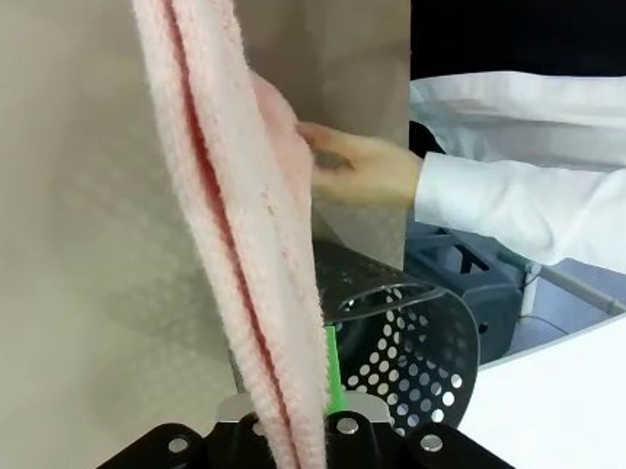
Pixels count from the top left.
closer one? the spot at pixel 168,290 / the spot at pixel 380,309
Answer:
Out of the spot at pixel 168,290 and the spot at pixel 380,309, closest to the camera is the spot at pixel 380,309.
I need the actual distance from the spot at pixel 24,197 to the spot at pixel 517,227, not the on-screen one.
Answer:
The actual distance between the spot at pixel 24,197 and the spot at pixel 517,227 is close to 48.6 cm.
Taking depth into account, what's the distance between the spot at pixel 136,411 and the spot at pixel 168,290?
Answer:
The segment joining the spot at pixel 136,411 and the spot at pixel 168,290 has a length of 16.6 cm.
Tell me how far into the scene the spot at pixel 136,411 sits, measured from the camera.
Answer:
From the lens, the spot at pixel 136,411 is about 59.4 cm away.
